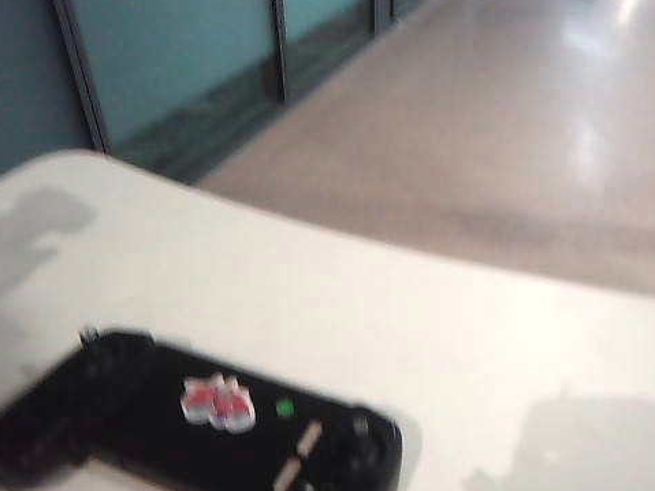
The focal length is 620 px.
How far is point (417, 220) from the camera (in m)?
1.815
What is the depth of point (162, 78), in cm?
175.1
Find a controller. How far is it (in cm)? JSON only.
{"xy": [216, 431], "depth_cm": 34.3}
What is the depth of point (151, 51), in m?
1.683
